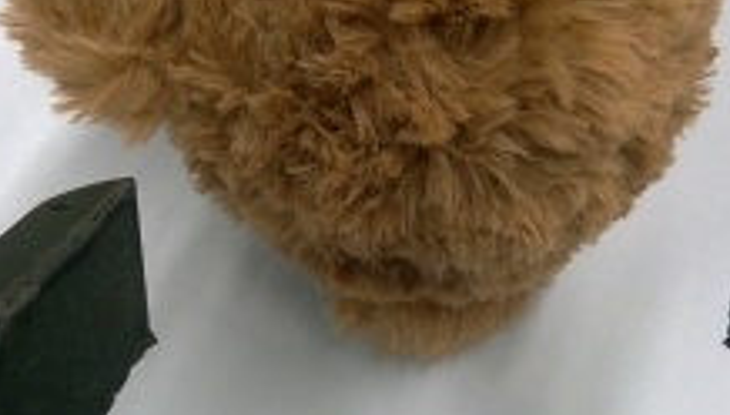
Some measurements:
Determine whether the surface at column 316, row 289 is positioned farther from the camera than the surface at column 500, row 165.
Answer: Yep.
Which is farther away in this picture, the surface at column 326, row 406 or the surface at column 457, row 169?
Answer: surface at column 326, row 406
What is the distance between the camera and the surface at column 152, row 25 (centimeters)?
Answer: 12.4
